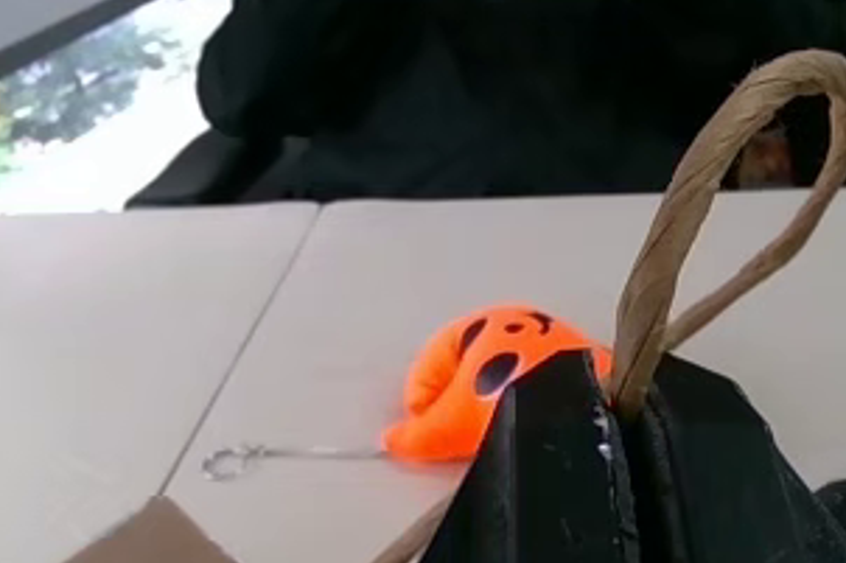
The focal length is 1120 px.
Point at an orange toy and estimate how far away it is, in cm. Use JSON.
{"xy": [477, 357], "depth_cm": 43.0}
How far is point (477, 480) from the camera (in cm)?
7.6
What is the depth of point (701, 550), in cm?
6.7
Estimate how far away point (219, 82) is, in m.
1.03
